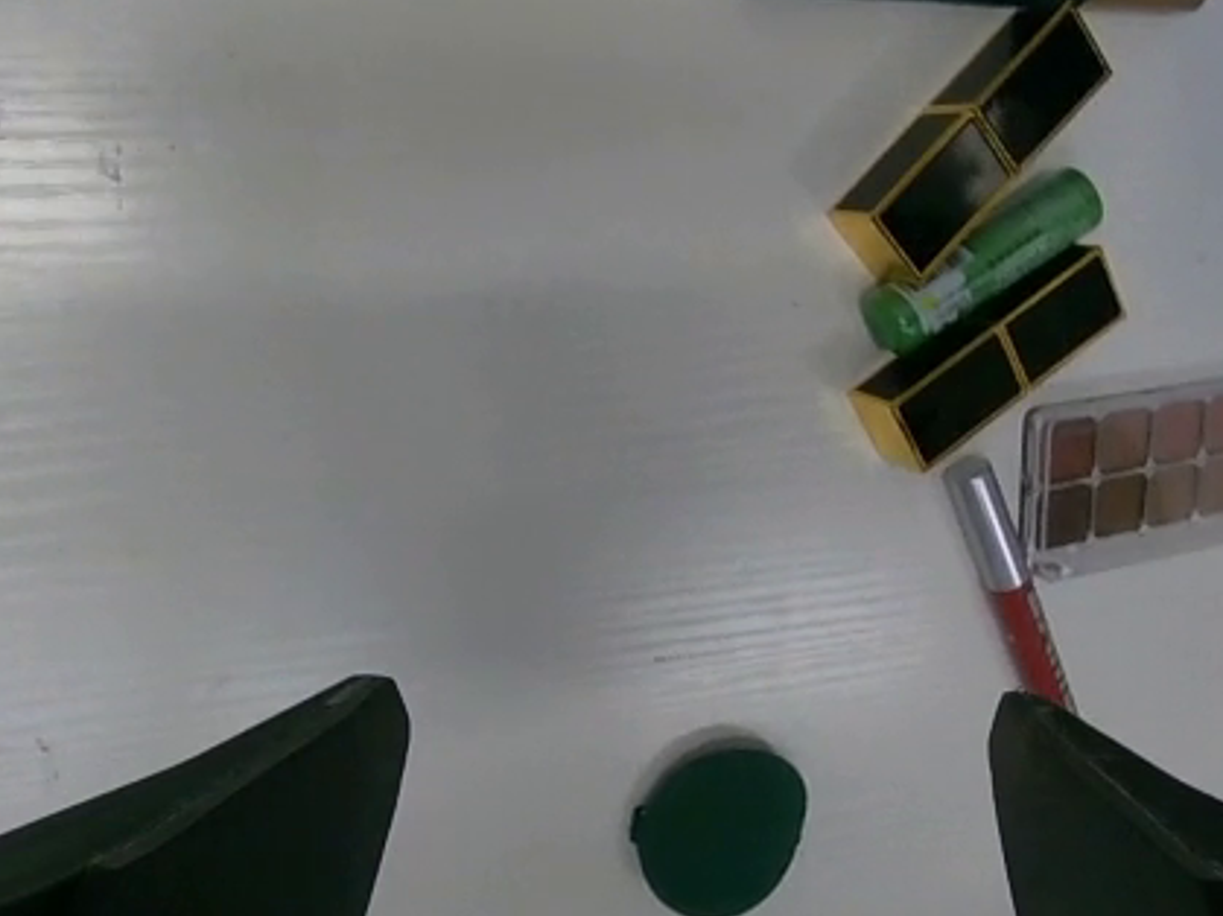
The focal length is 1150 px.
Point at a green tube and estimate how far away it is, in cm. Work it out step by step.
Location: (1058, 208)
Edges: (870, 334), (1094, 185)
Span in the image = √((1094 - 870)² + (334 - 185)²) = 269 px
True span ≈ 7.1 cm
Distance = focal length · true span / span in the image = 1150 · 7.1 / 269 = 30.4 cm
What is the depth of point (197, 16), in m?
0.223
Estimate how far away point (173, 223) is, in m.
0.232
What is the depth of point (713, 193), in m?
0.276
